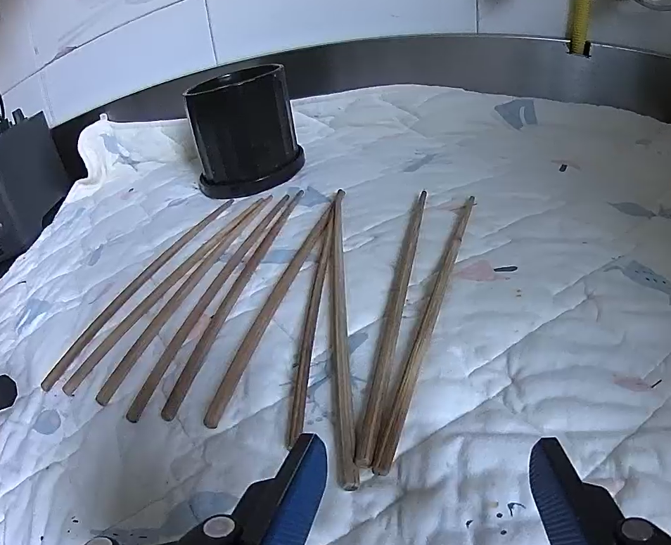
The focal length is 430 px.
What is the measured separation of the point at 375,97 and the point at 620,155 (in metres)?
0.279

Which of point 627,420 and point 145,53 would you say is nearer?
point 627,420

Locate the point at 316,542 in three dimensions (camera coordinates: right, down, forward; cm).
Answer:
(-1.2, 10.2, 14.2)

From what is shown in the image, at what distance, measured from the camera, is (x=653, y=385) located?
0.160 m

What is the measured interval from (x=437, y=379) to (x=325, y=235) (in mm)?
155

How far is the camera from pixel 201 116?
37.4 centimetres

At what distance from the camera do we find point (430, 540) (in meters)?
0.132

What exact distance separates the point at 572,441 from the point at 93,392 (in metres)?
0.266

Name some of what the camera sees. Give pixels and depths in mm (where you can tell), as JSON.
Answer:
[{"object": "black appliance", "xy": [1, 181]}, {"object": "white quilted cloth", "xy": [599, 300], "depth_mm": 211}, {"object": "black round holder", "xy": [244, 138], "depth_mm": 384}]

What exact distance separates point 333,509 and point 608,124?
0.472m

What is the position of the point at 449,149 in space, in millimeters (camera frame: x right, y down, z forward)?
(110, -127, 415)

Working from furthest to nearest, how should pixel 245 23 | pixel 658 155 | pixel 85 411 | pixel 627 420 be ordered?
1. pixel 245 23
2. pixel 658 155
3. pixel 85 411
4. pixel 627 420

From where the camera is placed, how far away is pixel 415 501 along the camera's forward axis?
14.7 centimetres

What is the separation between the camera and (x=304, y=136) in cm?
50.6

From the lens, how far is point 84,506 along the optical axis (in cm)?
17.0

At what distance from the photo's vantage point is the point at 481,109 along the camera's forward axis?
0.439m

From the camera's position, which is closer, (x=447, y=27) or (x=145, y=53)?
(x=447, y=27)

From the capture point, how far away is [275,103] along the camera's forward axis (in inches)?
15.14
